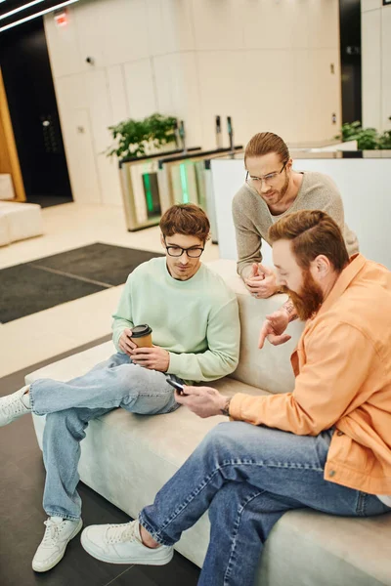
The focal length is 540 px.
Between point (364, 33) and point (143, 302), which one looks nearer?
point (143, 302)

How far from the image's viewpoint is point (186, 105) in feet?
29.1

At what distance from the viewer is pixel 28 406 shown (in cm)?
221

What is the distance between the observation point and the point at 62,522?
2.08 metres

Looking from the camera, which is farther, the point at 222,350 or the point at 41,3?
the point at 41,3

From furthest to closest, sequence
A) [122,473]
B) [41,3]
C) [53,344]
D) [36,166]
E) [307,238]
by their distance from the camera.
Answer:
[36,166] → [41,3] → [53,344] → [122,473] → [307,238]

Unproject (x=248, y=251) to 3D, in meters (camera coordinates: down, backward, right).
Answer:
(-0.20, -2.56, 0.25)

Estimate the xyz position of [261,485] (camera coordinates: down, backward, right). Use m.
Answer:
(0.55, -1.55, 0.19)

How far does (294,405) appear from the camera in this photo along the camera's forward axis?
5.03ft

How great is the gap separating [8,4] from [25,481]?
895 centimetres

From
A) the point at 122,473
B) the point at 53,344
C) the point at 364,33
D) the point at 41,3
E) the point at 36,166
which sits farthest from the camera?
the point at 36,166

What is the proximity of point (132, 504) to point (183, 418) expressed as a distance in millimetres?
410

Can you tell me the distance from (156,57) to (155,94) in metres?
0.58

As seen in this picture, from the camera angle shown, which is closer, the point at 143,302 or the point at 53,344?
the point at 143,302

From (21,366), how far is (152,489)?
2.27m

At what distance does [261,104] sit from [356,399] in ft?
30.4

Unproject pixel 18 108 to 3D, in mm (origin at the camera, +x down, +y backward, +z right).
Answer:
(-4250, -12477, -4092)

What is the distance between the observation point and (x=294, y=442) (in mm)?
1533

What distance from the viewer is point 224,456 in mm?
1566

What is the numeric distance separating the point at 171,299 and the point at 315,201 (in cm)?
73

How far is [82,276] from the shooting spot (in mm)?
6148

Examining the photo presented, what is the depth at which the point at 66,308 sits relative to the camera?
203 inches

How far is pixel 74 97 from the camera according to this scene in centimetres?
1070
